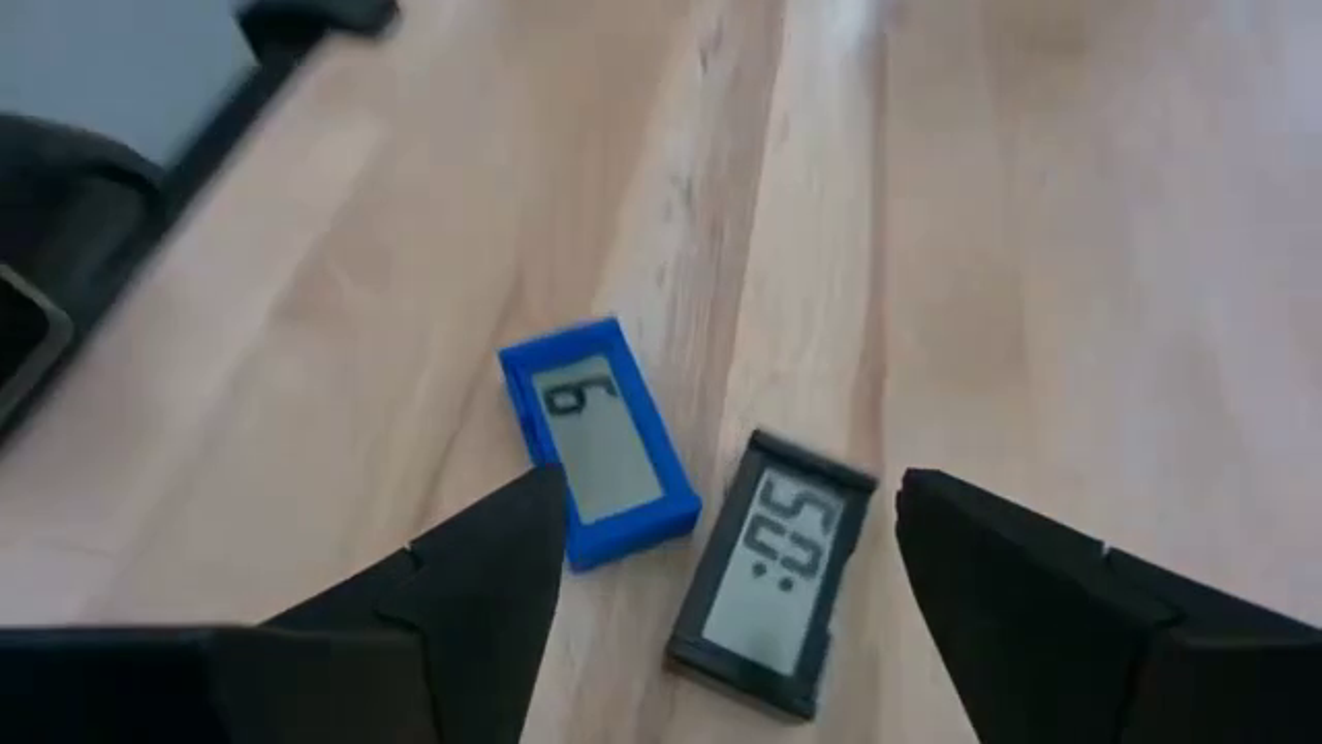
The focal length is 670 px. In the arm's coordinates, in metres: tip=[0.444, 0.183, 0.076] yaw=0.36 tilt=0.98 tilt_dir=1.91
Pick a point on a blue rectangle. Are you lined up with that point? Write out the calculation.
Blue rectangle: pixel (631, 530)
Spot straight below the gripper: (699, 599)
Gap right in the picture ≈ -0.016 m
Gap up in the picture ≈ 0.014 m
Picture right, in the arm's axes = (cos(yaw), sin(yaw)) = (cos(0.36), sin(0.36)) = (0.936, 0.352)
Picture up, in the arm's axes = (-sin(yaw), cos(yaw)) = (-0.352, 0.936)
Move = gap right × picture right + gap up × picture up = -0.016 × (0.936, 0.352) + 0.014 × (-0.352, 0.936) = (-0.020, 0.007) m
New position = tip + move = (0.444, 0.183) + (-0.020, 0.007) = (0.424, 0.190) m
Length of the move = √((-0.020)² + 0.007²) = 0.021 m
Lined up (within 0.02 m)? 0.021 ≥ 0.02, so no
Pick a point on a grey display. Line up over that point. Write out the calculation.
Grey display: pixel (593, 432)
Spot straight below the gripper: (699, 599)
Gap right in the picture ≈ -0.027 m
Gap up in the picture ≈ 0.039 m
Picture right, in the arm's axes = (cos(yaw), sin(yaw)) = (cos(0.36), sin(0.36)) = (0.936, 0.352)
Picture up, in the arm's axes = (-sin(yaw), cos(yaw)) = (-0.352, 0.936)
Move = gap right × picture right + gap up × picture up = -0.027 × (0.936, 0.352) + 0.039 × (-0.352, 0.936) = (-0.039, 0.027) m
New position = tip + move = (0.444, 0.183) + (-0.039, 0.027) = (0.405, 0.210) m
Length of the move = √((-0.039)² + 0.027²) = 0.047 m
Lined up before moving (within 0.02 m)? 0.047 ≥ 0.02, so no
